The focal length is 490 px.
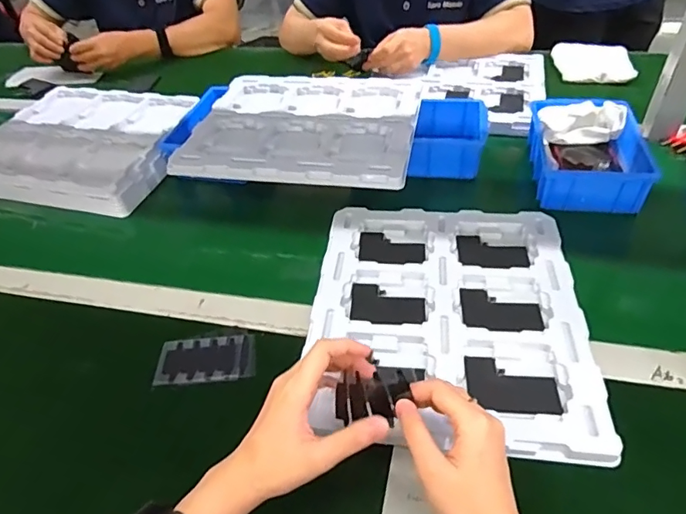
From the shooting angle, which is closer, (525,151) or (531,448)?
(531,448)

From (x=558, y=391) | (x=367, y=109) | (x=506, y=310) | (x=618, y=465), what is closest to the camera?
(x=618, y=465)

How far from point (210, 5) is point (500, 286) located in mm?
959

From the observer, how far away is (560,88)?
89.2 cm

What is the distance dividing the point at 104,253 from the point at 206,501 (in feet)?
1.781

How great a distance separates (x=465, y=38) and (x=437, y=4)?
0.440 feet

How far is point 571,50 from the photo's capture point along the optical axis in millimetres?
965

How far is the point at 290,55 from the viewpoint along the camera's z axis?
1.042m

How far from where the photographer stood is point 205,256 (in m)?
0.815

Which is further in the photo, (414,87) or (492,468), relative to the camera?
(414,87)

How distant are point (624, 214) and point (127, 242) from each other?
70.7cm

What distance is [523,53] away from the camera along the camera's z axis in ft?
3.106

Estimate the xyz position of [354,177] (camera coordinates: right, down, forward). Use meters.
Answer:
(0.014, -0.096, 0.596)

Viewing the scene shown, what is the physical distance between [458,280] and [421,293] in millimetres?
44

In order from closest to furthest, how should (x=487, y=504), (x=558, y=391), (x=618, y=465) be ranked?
1. (x=487, y=504)
2. (x=618, y=465)
3. (x=558, y=391)

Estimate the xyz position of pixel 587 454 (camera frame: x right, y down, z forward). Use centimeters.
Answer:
(19.7, 16.0, 39.6)

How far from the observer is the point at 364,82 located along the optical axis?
0.777m

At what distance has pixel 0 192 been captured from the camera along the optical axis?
0.787 meters

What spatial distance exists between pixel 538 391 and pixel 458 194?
0.381 metres

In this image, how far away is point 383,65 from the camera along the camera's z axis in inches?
34.58

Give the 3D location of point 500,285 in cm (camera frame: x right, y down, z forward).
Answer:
(17.2, 3.1, 53.8)

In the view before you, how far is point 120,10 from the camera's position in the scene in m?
1.267

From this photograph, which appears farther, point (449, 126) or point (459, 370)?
point (449, 126)
